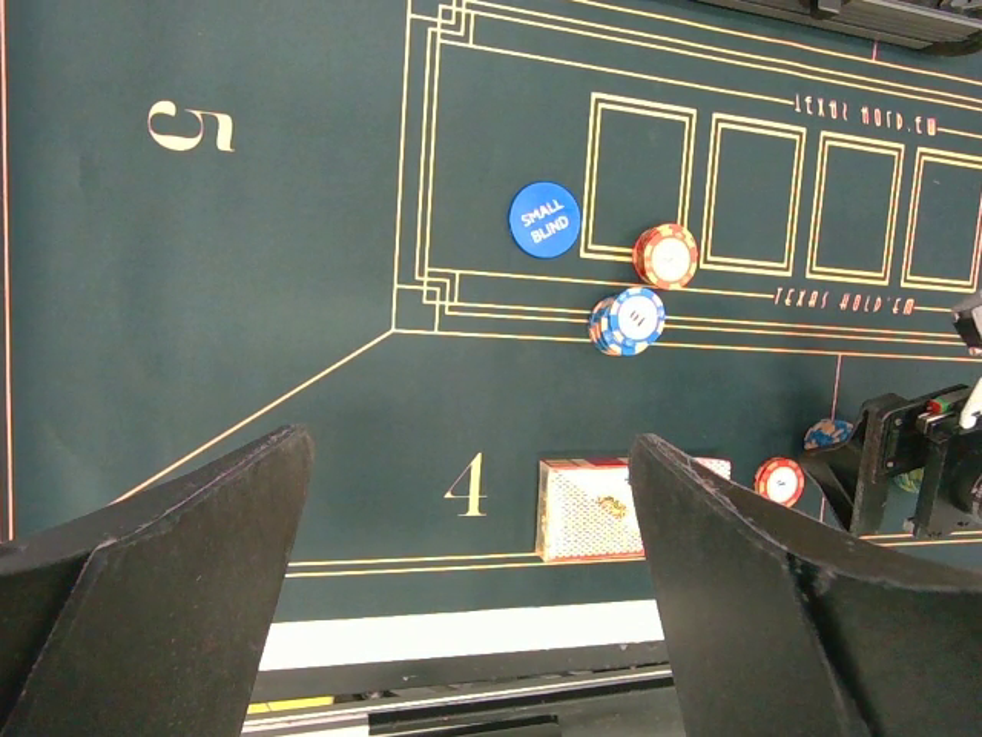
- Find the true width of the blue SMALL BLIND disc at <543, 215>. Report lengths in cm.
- ~4.9 centimeters
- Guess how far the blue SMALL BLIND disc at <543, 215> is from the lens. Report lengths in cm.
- ~39.1 centimeters
